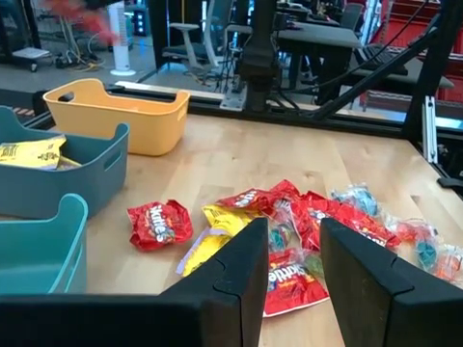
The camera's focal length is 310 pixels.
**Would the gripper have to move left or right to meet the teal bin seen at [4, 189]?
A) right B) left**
B

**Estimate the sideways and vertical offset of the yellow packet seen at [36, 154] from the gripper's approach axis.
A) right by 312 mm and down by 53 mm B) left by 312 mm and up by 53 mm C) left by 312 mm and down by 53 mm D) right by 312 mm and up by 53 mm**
C

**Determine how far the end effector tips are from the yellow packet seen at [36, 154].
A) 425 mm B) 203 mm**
A

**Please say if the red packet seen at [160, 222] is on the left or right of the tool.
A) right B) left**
B

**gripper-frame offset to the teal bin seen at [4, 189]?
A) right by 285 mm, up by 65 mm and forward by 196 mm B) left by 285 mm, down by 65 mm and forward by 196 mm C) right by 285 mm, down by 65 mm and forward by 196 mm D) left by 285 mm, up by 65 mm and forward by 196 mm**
B

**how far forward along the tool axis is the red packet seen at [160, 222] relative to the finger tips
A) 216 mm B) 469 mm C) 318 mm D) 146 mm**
A

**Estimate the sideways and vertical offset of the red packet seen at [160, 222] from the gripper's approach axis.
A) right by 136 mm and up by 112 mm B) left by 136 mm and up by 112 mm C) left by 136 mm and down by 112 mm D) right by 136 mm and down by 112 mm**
C

